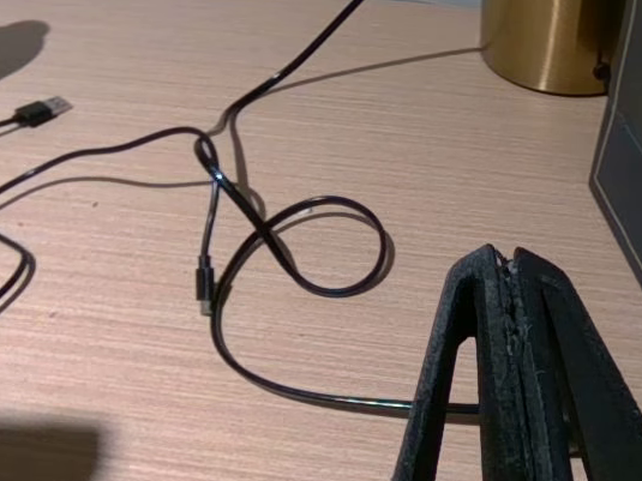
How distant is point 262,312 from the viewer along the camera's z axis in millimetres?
370

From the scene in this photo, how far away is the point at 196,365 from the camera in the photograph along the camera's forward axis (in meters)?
0.349

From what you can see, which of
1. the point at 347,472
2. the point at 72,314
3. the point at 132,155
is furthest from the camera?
the point at 132,155

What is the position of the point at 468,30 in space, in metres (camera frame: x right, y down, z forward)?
(0.107, -0.150, 0.562)

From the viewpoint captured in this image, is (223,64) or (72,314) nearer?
(72,314)

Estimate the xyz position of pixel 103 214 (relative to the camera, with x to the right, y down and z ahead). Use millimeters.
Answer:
(-111, -13, 432)

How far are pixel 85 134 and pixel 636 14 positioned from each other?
12.61 inches

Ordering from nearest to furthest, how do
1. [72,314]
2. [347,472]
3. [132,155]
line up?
[347,472], [72,314], [132,155]

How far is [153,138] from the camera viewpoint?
1.572 feet

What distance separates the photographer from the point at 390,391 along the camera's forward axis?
0.329 meters

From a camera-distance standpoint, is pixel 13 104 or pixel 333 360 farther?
pixel 13 104

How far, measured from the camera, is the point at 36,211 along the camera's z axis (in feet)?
1.444

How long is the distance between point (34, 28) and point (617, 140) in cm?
42.7

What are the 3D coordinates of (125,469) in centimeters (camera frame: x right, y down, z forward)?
(-7.6, 9.1, 31.5)

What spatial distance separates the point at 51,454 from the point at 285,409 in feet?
0.307

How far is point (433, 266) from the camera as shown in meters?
0.378

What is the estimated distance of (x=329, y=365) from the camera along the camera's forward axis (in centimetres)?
34.3

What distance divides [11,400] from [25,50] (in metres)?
0.310

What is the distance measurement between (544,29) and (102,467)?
350mm

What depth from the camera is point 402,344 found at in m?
0.345

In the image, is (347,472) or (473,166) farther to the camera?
(473,166)

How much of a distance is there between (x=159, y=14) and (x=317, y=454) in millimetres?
395

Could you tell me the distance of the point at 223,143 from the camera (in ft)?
1.575
